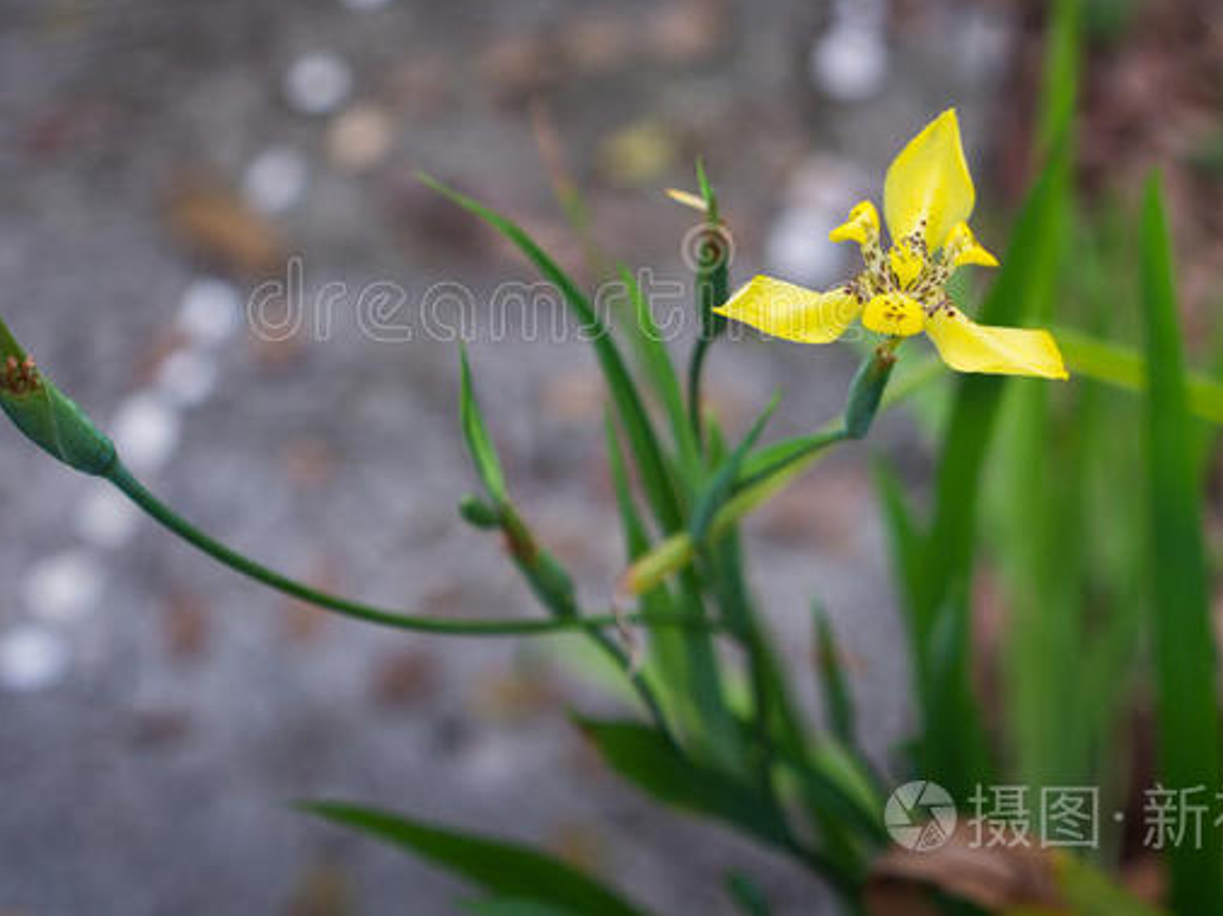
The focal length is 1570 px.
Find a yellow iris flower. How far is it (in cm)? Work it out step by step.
Location: (907, 271)
Edge pixels: (714, 310), (994, 264)
Apparent span = sqrt((994 - 714)^2 + (310 - 264)^2) = 284 px
True span ≈ 4.7 cm
Depth = focal length * true span / apparent span = 1570 * 4.7 / 284 = 26.0 cm
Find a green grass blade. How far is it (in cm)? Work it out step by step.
Location: (605, 358)
Edge pixels: (424, 175), (682, 525)
Apparent span = sqrt((682 - 424)^2 + (525 - 175)^2) = 435 px
True span ≈ 8.1 cm
Depth = focal length * true span / apparent span = 1570 * 8.1 / 435 = 29.2 cm
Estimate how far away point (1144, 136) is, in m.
0.739
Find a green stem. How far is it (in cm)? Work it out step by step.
Location: (339, 603)
Edge pixels: (102, 472), (702, 622)
Apparent span = sqrt((702 - 102)^2 + (622 - 472)^2) = 618 px
True span ≈ 9.7 cm
Depth = focal length * true span / apparent span = 1570 * 9.7 / 618 = 24.6 cm
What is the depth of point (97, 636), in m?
0.592
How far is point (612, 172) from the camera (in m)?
0.733
